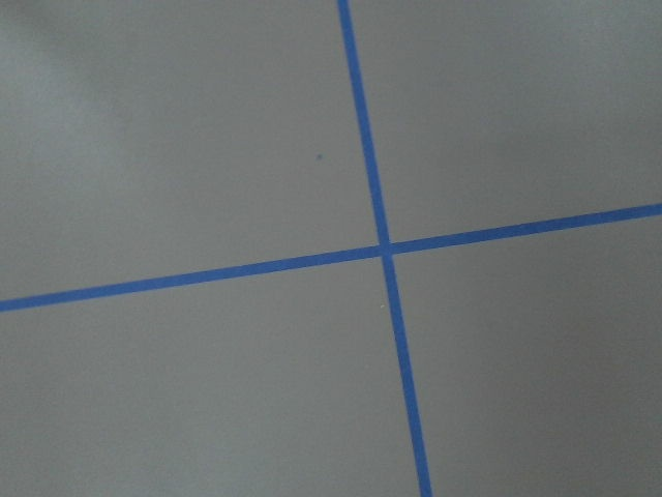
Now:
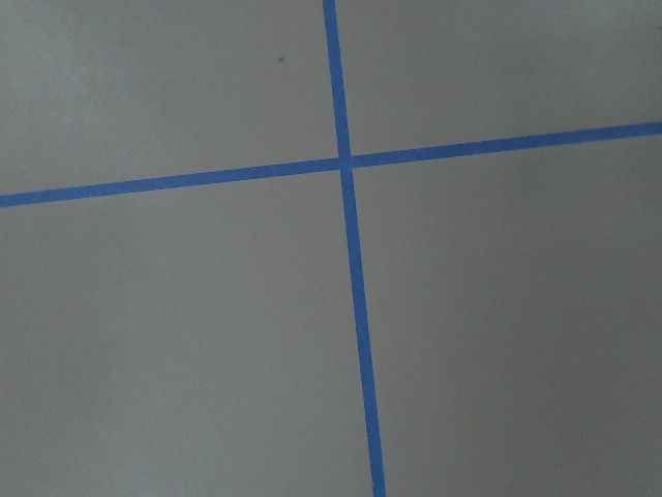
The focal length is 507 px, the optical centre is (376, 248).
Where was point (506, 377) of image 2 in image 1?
[498, 478]
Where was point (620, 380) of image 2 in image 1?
[601, 470]
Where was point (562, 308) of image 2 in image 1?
[542, 410]
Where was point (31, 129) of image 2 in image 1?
[32, 289]
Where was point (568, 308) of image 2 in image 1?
[548, 409]
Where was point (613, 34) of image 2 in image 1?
[565, 152]
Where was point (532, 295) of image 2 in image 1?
[514, 401]
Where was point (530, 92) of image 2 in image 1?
[494, 213]
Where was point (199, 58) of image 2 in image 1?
[184, 207]
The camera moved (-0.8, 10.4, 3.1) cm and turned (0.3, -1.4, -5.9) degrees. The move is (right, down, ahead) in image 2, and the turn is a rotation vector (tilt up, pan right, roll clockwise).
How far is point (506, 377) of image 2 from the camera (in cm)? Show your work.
Match in image 1: (498, 478)
Lens distortion: small
Without the rotation = (498, 478) rotated by (-0.3, 1.4, 5.9) degrees = (487, 495)
Disparity in y = 495 - 377 = 118 px
Pixels from centre = 495 - 248 = 247 px
Depth = (focal length * move down - pixels from centre * move ahead) / disparity = (507 * 10.4 - 247 * 3.1) / 118 = (5272.8 - 765.7) / 118 = 4507.1 / 118 = 38.2 cm
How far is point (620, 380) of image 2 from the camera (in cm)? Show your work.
Match in image 1: (601, 470)
Lens distortion: small
Without the rotation = (601, 470) rotated by (-0.3, 1.4, 5.9) degrees = (592, 498)
Disparity in y = 498 - 380 = 118 px
Pixels from centre = 498 - 248 = 250 px
Depth = (focal length * move down - pixels from centre * move ahead) / disparity = (507 * 10.4 - 250 * 3.1) / 118 = (5272.8 - 775) / 118 = 4497.8 / 118 = 38.1 cm
